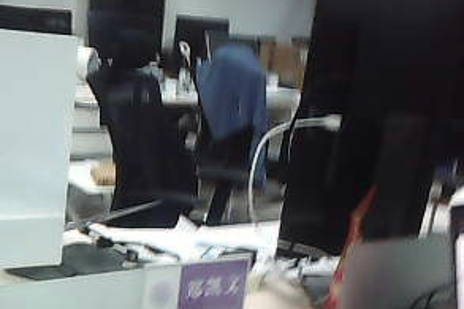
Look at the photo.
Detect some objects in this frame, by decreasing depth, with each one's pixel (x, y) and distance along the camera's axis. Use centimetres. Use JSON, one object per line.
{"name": "black office chair", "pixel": [232, 87], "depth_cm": 390.3}
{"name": "blue jacket", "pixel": [232, 84], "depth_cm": 389.7}
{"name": "black office chair", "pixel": [152, 162], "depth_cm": 250.6}

